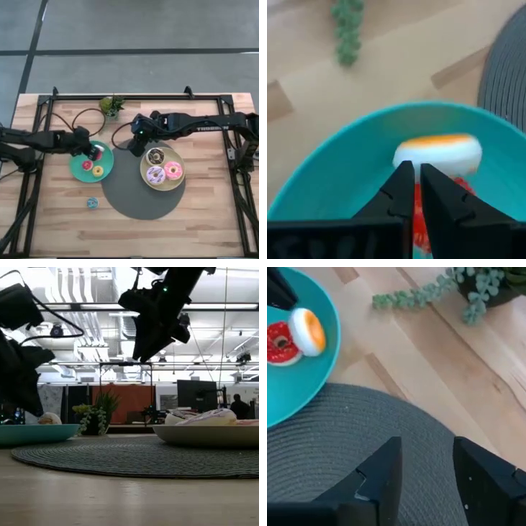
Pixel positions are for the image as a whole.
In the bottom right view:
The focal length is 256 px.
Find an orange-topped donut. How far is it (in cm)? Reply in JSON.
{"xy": [308, 330], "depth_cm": 25.0}
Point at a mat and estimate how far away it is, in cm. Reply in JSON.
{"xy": [316, 455], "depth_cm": 25.6}
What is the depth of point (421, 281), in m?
0.317
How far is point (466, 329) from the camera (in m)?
0.301
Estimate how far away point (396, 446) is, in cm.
9.4
